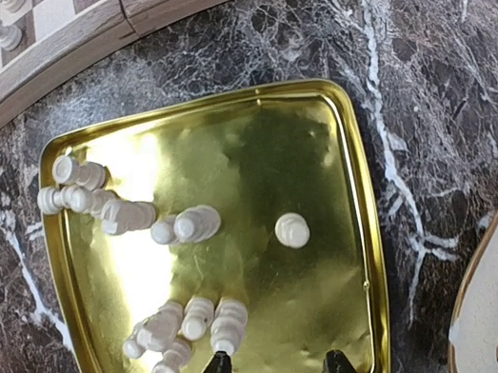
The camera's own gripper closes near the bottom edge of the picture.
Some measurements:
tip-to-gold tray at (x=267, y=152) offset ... left by 0.6 centimetres / up by 3.8 centimetres / forward by 9.7 centimetres
